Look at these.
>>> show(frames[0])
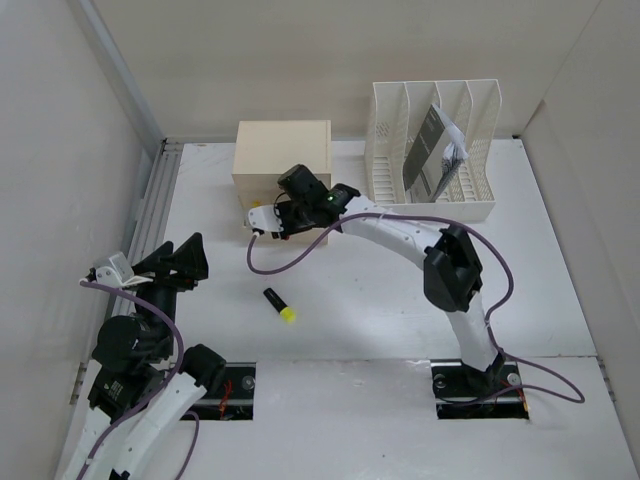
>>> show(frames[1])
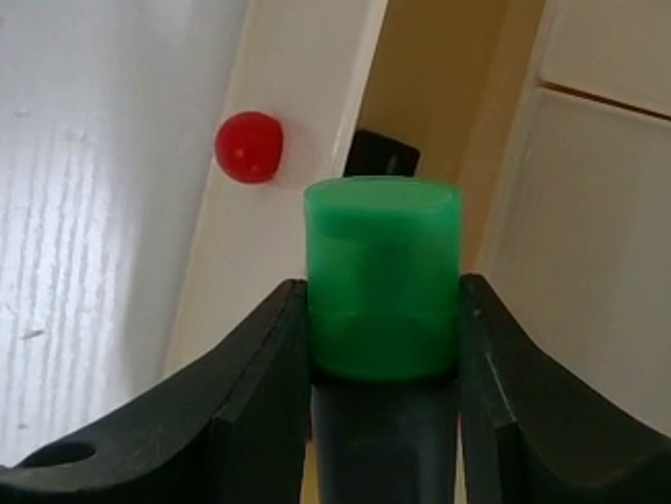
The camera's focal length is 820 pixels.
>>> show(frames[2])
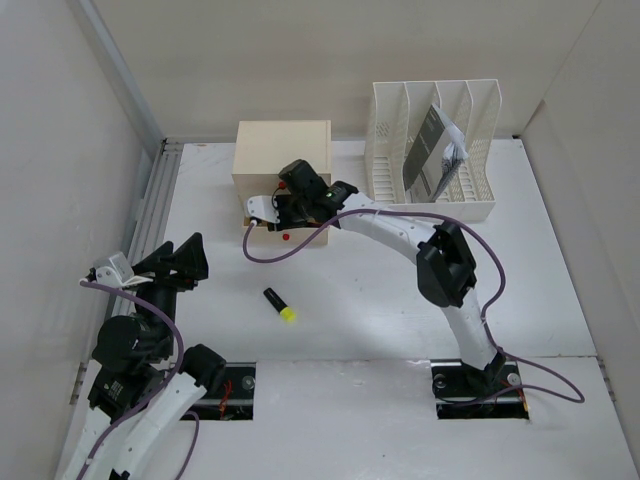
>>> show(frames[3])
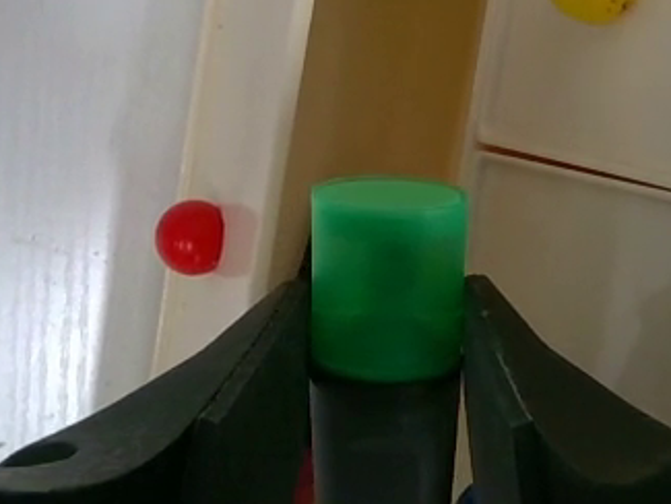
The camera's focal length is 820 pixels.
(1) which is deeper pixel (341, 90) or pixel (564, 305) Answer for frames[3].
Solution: pixel (341, 90)
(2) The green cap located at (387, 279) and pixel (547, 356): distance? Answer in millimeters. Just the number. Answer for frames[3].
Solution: 33
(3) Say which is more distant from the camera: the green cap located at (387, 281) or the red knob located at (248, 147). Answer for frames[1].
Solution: red knob
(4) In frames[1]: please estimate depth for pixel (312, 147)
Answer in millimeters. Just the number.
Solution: 194
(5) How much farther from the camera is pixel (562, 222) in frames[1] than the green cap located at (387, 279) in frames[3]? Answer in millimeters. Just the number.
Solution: 54
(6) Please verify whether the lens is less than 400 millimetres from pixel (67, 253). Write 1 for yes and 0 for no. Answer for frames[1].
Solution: 1
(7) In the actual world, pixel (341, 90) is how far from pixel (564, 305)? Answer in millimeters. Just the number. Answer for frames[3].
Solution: 123
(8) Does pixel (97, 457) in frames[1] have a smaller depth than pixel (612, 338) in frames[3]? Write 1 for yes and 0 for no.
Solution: 1
